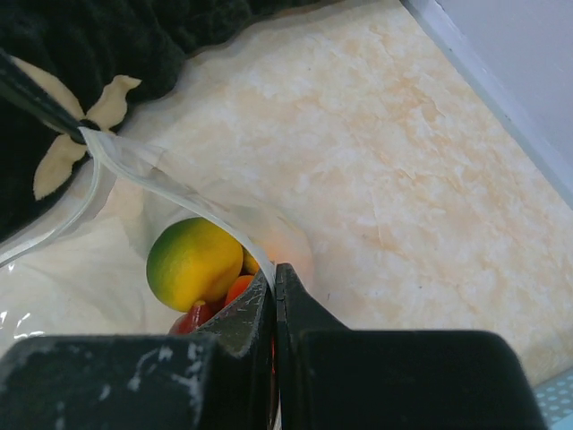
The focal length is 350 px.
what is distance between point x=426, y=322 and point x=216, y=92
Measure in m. approximately 0.371m
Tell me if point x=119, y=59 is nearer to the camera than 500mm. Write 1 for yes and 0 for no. 1
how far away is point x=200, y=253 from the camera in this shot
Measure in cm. approximately 25.0cm
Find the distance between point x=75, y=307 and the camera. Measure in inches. approximately 14.0in
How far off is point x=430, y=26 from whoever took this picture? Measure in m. approximately 0.508m
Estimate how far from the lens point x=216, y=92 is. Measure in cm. approximately 43.5cm
